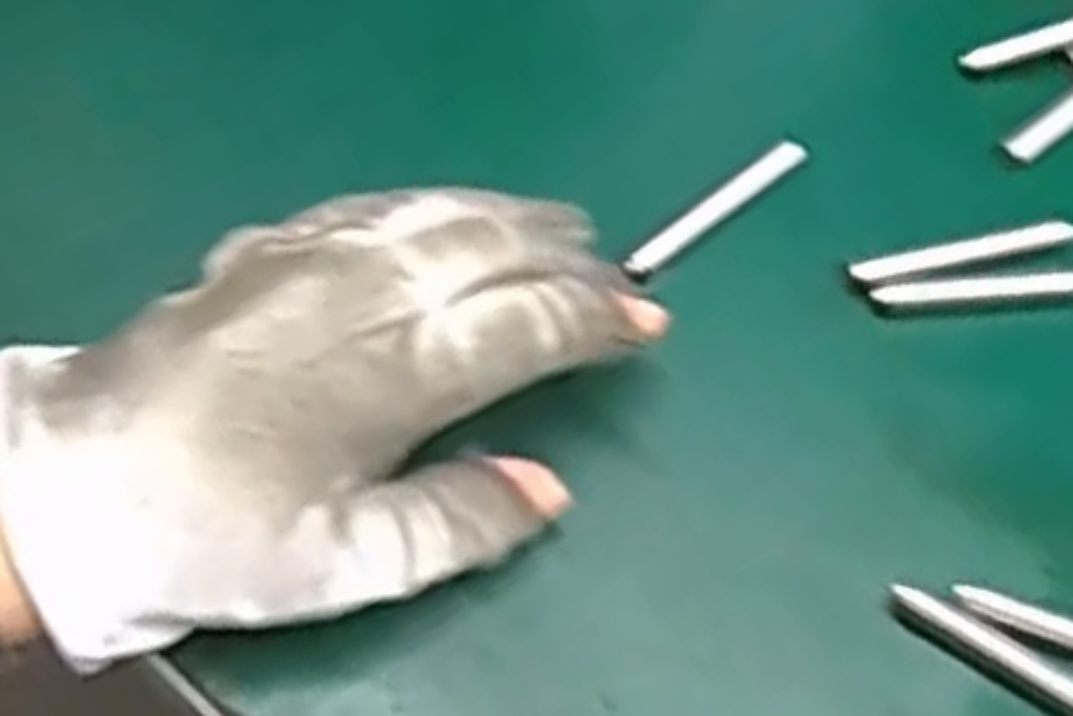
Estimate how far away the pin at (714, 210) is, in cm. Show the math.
Edges: (627, 274), (801, 145)
Physical size ≈ 5.5 cm
Size in pixels = √((801 − 627)² + (274 − 145)²) = 217 px
Focal length ≈ 1660 px
Depth = focal length × physical size ÷ size in pixels = 1660 × 5.5 ÷ 217 = 42.1 cm
